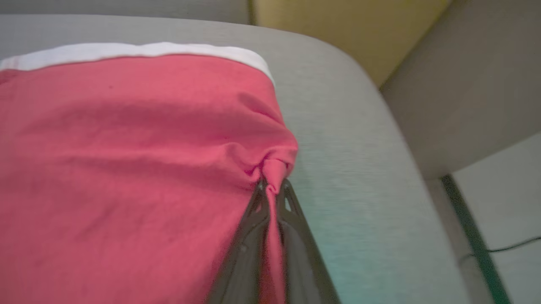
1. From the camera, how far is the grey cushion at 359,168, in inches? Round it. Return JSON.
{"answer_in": 7}
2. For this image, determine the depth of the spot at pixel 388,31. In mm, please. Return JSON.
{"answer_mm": 348}
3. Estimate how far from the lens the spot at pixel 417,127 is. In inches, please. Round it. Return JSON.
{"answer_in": 17}
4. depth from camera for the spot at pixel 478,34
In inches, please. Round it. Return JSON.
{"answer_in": 12}
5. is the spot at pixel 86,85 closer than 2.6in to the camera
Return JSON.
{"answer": false}
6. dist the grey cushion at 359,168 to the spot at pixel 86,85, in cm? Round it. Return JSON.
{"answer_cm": 22}
